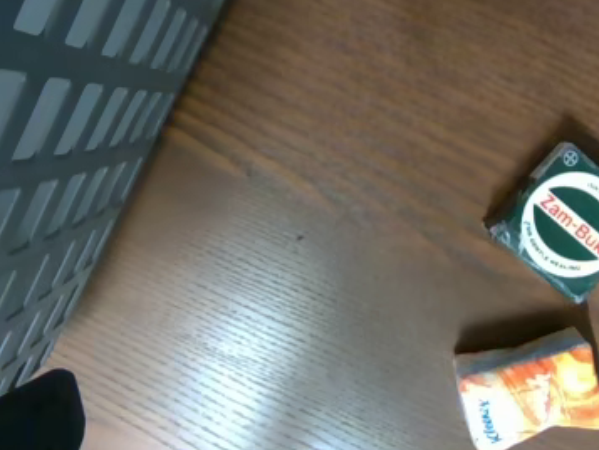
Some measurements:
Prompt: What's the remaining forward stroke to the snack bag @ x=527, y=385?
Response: 14.8 centimeters

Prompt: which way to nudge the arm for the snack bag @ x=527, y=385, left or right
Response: Right

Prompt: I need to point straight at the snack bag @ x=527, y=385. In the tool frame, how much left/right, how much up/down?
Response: 10.0 centimeters right and 13.8 centimeters down

